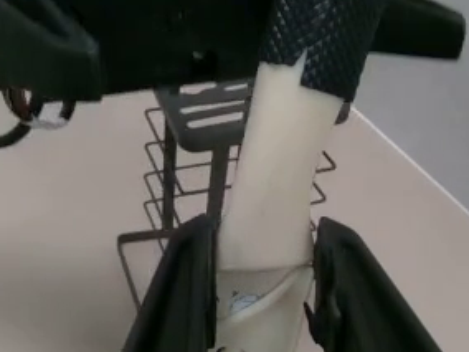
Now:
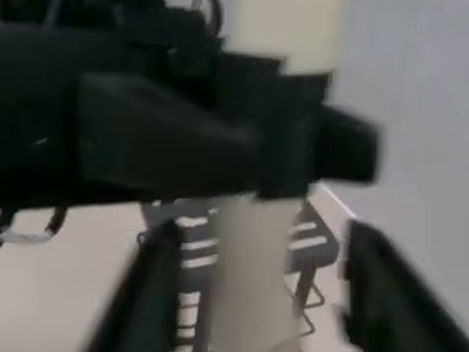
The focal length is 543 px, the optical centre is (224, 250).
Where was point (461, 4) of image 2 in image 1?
out of view
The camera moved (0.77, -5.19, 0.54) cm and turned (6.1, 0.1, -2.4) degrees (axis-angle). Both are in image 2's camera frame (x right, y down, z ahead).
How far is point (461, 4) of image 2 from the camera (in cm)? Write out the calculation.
In image 1: out of view, so can't triangulate
Depth ≈ 65.3 cm
